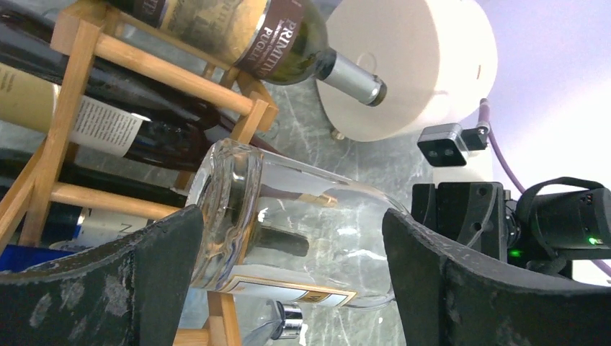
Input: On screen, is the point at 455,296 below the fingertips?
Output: yes
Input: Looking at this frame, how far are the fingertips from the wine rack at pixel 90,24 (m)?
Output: 0.141 m
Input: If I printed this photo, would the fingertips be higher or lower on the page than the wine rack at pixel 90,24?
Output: lower
